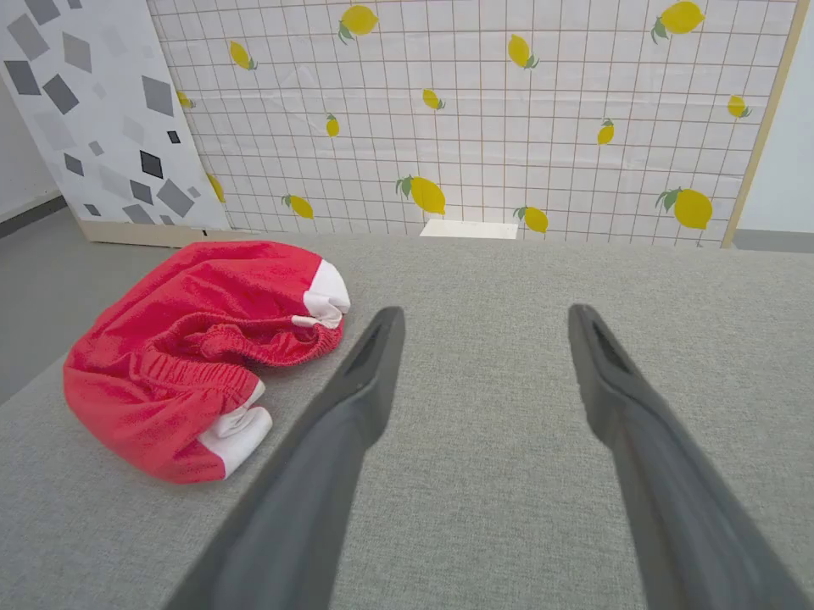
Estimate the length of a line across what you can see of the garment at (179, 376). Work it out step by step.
Actual span ≈ 15.8 cm
Edge pixels: (118, 455), (284, 244)
Span in pixels = √((284 - 118)² + (455 - 244)²) = 268 px
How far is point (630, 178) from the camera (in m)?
0.781
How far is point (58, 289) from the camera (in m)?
0.949
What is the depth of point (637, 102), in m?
0.710
